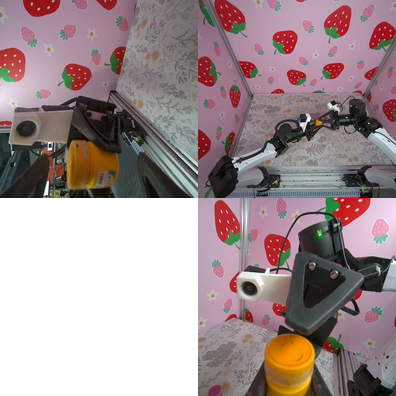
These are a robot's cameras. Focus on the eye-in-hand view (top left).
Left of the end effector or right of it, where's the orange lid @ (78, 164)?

left

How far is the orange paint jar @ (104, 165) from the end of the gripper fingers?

~1.1 centimetres

